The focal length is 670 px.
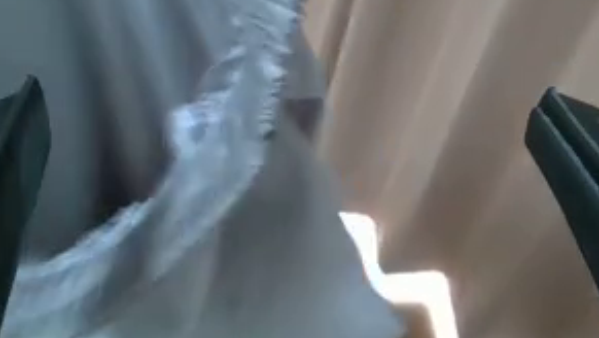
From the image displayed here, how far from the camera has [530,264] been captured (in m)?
0.927

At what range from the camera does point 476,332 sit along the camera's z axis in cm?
105.6

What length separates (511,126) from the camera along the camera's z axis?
2.624 ft

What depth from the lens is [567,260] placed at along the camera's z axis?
88.0cm

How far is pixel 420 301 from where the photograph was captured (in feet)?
3.517
